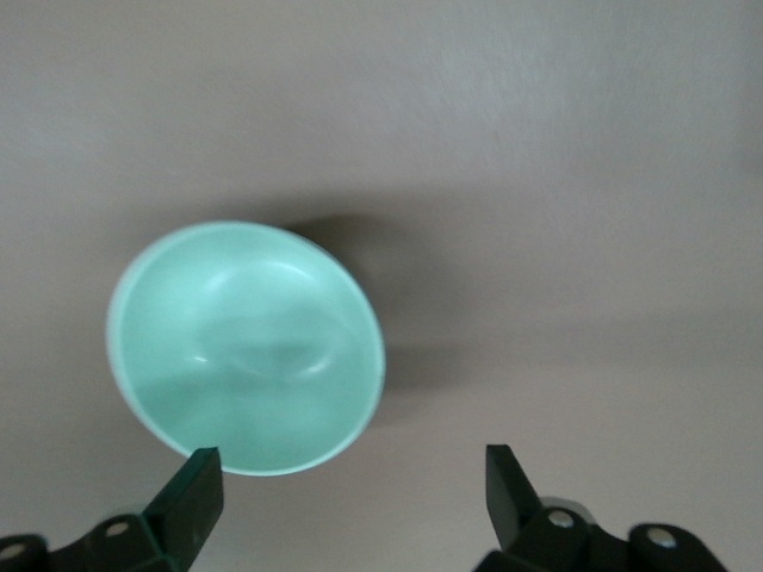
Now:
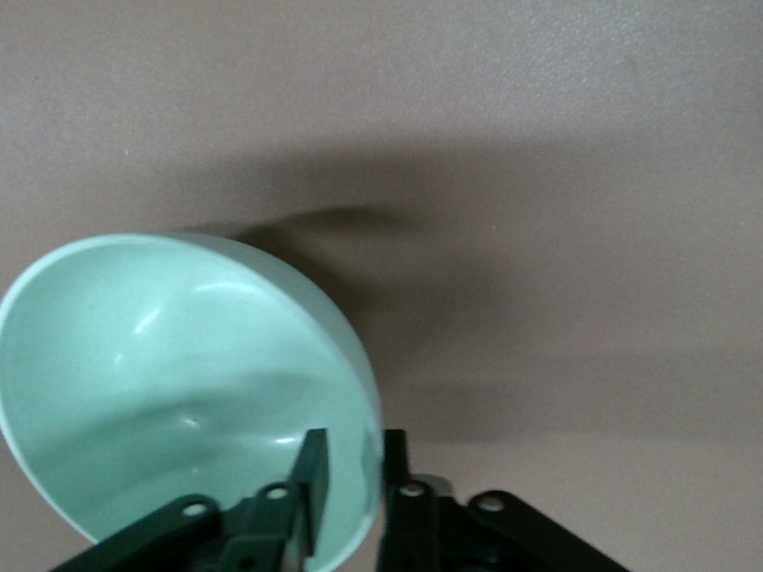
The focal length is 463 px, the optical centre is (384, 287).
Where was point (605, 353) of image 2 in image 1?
[491, 308]
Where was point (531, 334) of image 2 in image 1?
[445, 297]
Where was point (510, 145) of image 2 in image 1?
[430, 178]
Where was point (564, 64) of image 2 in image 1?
[459, 132]
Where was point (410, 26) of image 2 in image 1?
[369, 106]
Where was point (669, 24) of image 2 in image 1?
[514, 114]
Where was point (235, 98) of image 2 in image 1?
[255, 142]
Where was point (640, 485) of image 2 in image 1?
[518, 398]
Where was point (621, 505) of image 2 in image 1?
[508, 413]
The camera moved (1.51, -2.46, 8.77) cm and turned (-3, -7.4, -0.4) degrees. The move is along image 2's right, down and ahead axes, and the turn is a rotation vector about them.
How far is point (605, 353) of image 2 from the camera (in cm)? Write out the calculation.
Match in image 1: (491, 308)
Lens distortion: small
Without the rotation = (491, 308) rotated by (3, 7.4, 0.4) degrees = (556, 285)
Parallax in y = 285 - 353 = -68 px
Pixels from centre = 285 - 287 = -2 px
Depth = (focal length * move down - pixels from centre * move ahead) / parallax = (463 * (-2.46) - (-2) * 8.77) / (-68) = (-1138.98 - (-17.54)) / (-68) = -1121.44 / (-68) = 16.5 cm
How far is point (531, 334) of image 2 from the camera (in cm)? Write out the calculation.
Match in image 1: (445, 297)
Lens distortion: small
Without the rotation = (445, 297) rotated by (3, 7.4, 0.4) degrees = (507, 273)
Parallax in y = 273 - 334 = -61 px
Pixels from centre = 273 - 287 = -14 px
Depth = (focal length * move down - pixels from centre * move ahead) / parallax = (463 * (-2.46) - (-14) * 8.77) / (-61) = (-1138.98 - (-122.78)) / (-61) = -1016.2 / (-61) = 16.7 cm
